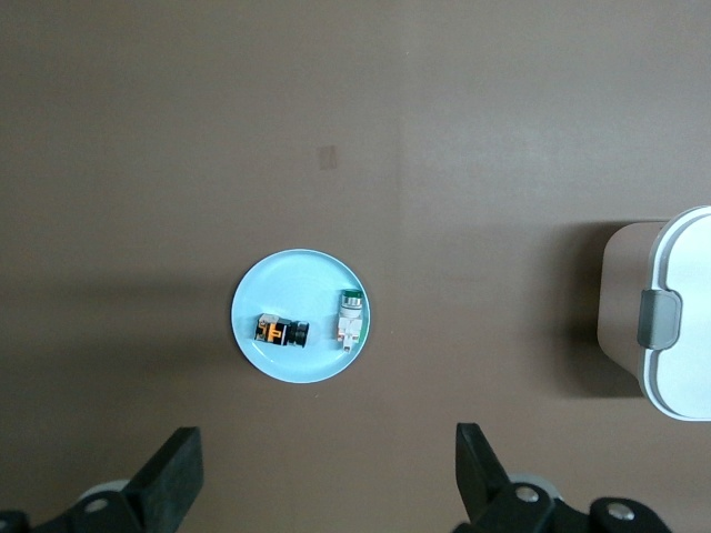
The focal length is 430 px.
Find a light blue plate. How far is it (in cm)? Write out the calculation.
Location: (294, 283)
Edge pixels: (231, 316), (369, 316)
Span in pixels = 369 − 231 = 138 px
Real span ≈ 18.6 cm
Depth = focal length × real span ÷ span in pixels = 430 × 18.6 ÷ 138 = 58.0 cm
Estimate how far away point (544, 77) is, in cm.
56.2
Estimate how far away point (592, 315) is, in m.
0.61
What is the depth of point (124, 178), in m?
0.56
